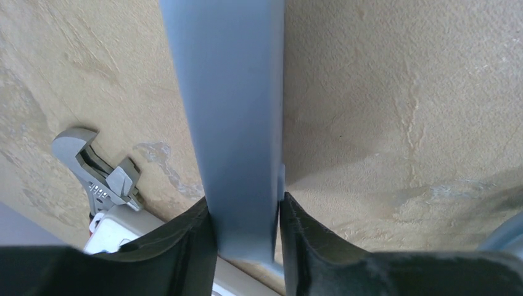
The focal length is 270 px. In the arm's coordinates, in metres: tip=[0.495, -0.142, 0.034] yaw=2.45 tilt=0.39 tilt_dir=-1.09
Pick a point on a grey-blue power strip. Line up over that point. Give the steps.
Grey-blue power strip: pixel (225, 92)
Where the gripper would land: (251, 193)
Offset right in the picture ≈ 0.008 m (measured in the arm's xy plane; from this camera angle, the point appears left of the landing spot)
Offset up in the picture ≈ 0.079 m
Picture right, in the arm's axes = (cos(yaw), sin(yaw)) = (cos(2.45), sin(2.45)) = (-0.770, 0.638)
Picture up, in the arm's axes = (-sin(yaw), cos(yaw)) = (-0.638, -0.770)
Move = offset right × picture right + offset up × picture up = 0.008 × (-0.770, 0.638) + 0.079 × (-0.638, -0.770) = (-0.057, -0.056) m
Goal = tip + move = (0.495, -0.142) + (-0.057, -0.056) = (0.438, -0.198) m
Distance to move = √((-0.057)² + (-0.056)²) = 0.080 m
Lined up already (within 0.02 m)? 0.080 ≥ 0.02, so no
